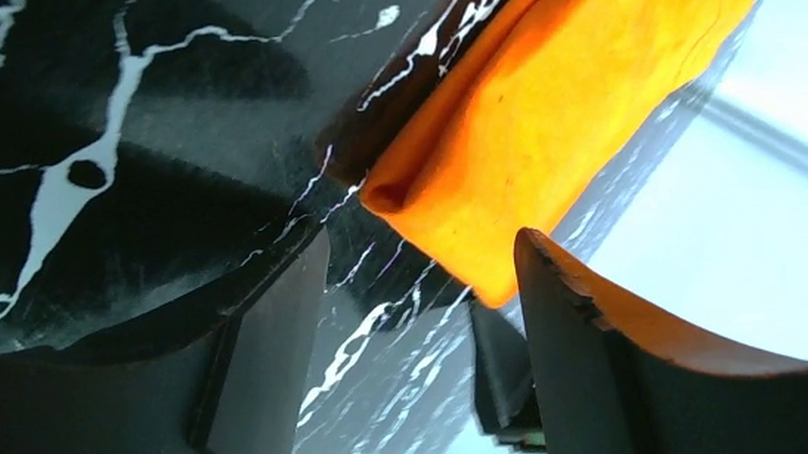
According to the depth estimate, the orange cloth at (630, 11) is 21 centimeters from the camera.
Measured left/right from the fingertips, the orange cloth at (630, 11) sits 8 centimeters right.
